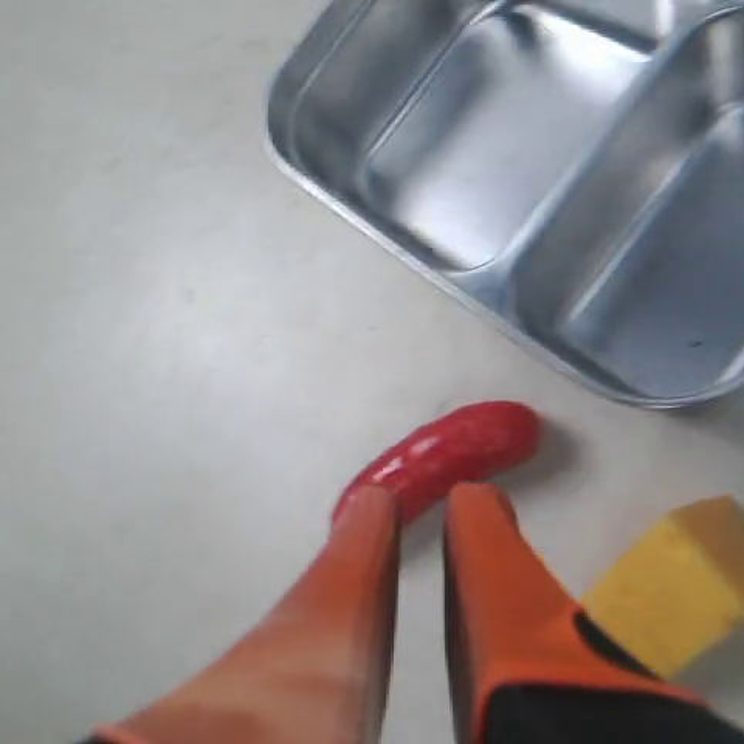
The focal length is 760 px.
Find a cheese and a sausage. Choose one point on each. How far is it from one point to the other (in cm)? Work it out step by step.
Cheese: at (682, 586), depth ≈ 22.5 cm
Sausage: at (456, 447), depth ≈ 27.7 cm
Gap across the image ≈ 7.2 cm
Depth gap = 27.7 − 22.5 = 5.2 cm
Straight-line distance = √(gap across the image² + depth gap²) = √(7.2² + 5.2²) = 8.9 cm
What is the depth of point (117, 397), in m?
0.383
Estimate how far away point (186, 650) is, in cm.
32.7
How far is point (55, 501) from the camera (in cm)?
37.8
